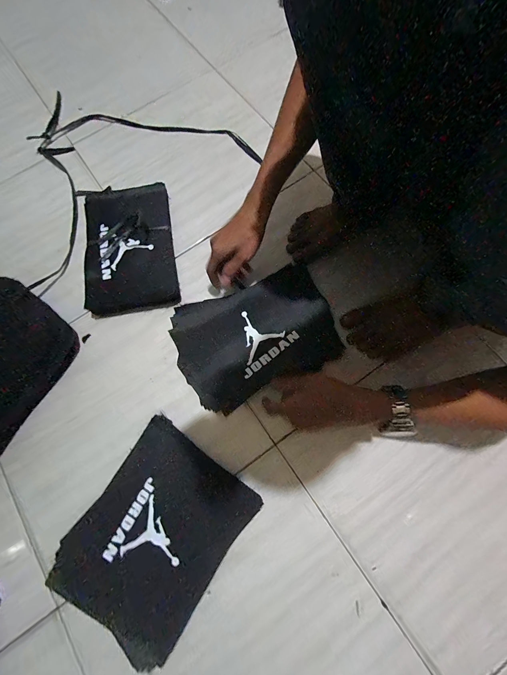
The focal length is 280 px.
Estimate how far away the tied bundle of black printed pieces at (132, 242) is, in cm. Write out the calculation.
Endpoints: (131, 188), (131, 313)
True span ≈ 24.6 cm
Span in pixels = 313 − 188 = 125 px
Distance from the camera = focal length × true span ÷ span in pixels = 280 × 24.6 ÷ 125 = 55.1 cm
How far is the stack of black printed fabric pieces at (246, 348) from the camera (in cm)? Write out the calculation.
Endpoints: (180, 371), (326, 300)
True span ≈ 28.7 cm
Span in pixels = √((326 − 180)² + (371 − 300)²) = 162 px
Distance from the camera = focal length × true span ÷ span in pixels = 280 × 28.7 ÷ 162 = 49.6 cm
